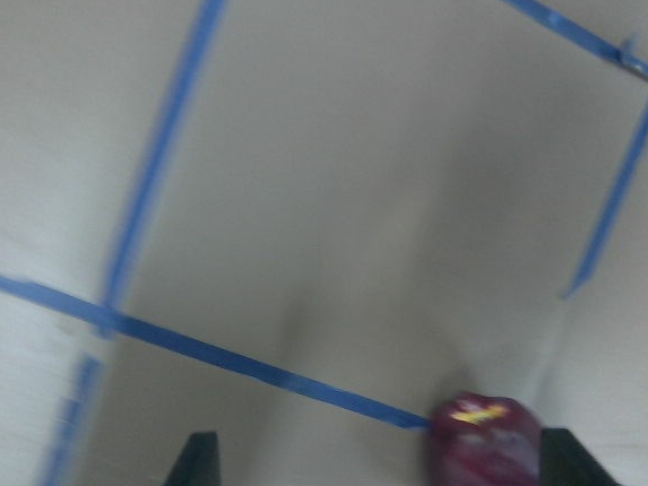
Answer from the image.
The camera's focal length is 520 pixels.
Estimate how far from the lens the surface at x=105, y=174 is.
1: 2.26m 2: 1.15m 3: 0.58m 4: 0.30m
4
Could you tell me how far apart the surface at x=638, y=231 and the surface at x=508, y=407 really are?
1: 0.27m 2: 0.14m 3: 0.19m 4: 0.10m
2
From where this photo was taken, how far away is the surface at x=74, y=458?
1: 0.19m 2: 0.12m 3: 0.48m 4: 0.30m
4
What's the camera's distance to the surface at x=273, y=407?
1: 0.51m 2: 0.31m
2
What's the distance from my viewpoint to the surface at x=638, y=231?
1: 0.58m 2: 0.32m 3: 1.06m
2
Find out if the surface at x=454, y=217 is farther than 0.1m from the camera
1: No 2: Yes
2
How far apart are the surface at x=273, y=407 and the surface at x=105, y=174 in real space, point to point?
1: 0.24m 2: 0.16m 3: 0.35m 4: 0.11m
2
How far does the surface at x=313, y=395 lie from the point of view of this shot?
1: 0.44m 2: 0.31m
2
